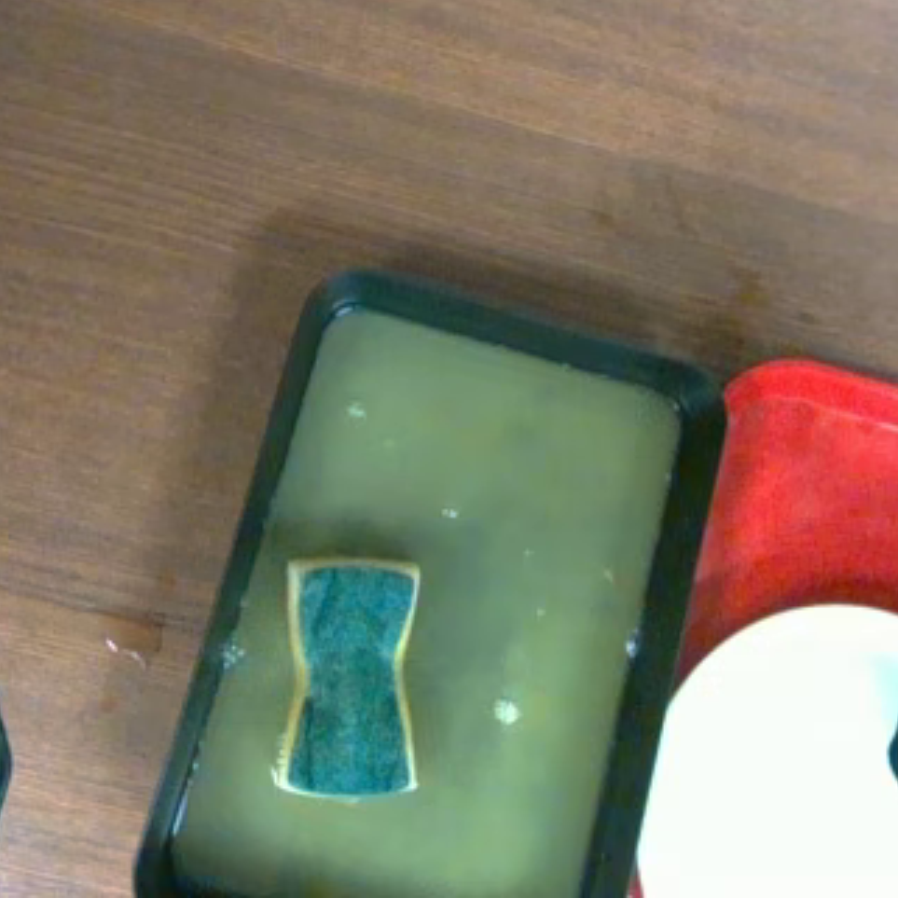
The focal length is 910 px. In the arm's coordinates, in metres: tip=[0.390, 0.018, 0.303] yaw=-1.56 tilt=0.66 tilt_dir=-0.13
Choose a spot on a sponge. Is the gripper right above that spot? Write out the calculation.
Sponge: pixel (353, 594)
Where the gripper would land: (378, 611)
Offset right in the picture ≈ -0.011 m
Offset up in the picture ≈ 0.007 m
Picture right, in the arm's axes = (cos(yaw), sin(yaw)) = (cos(-1.56), sin(-1.56)) = (0.011, -1.000)
Picture up, in the arm's axes = (-sin(yaw), cos(yaw)) = (1.000, 0.011)
Move = offset right × picture right + offset up × picture up = -0.011 × (0.011, -1.000) + 0.007 × (1.000, 0.011) = (0.007, 0.011) m
Target = tip + move = (0.390, 0.018) + (0.007, 0.011) = (0.397, 0.029) m
Distance to move = √(0.007² + 0.011²) = 0.013 m
Lined up (within 0.02 m)? 0.013 < 0.02, so yes
